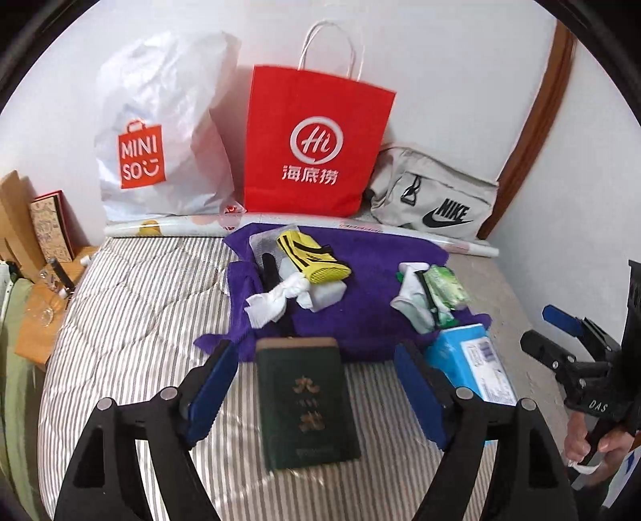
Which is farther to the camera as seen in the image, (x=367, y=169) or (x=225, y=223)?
(x=367, y=169)

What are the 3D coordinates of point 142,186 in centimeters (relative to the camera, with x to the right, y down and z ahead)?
(-26.3, -13.8, 28.3)

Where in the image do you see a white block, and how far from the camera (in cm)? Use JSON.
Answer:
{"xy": [327, 295], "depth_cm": 30.4}

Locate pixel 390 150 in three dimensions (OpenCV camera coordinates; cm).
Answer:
(14.2, -24.7, 41.6)

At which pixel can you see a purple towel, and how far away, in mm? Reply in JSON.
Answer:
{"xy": [360, 316], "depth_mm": 327}

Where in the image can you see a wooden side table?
[35, 342]

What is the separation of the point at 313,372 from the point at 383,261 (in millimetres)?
265

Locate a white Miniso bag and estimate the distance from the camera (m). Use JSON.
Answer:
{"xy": [160, 140], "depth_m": 0.250}

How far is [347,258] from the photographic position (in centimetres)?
40.1

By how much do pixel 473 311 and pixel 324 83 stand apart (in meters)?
0.466

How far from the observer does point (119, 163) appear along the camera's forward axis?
256 mm

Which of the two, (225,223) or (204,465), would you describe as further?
(225,223)

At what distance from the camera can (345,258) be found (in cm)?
40.0

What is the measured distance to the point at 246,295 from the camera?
0.278 m

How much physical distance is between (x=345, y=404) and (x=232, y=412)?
11.9 centimetres

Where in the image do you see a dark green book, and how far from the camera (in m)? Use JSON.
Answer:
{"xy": [304, 404], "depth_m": 0.182}

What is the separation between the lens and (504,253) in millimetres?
616

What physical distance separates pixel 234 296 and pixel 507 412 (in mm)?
286

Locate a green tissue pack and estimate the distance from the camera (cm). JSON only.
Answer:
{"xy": [443, 286], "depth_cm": 31.9}

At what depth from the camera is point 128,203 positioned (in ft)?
0.995

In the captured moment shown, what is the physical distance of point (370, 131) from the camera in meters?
0.353

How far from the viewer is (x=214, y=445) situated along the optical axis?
188 mm

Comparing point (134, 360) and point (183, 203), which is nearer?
point (134, 360)
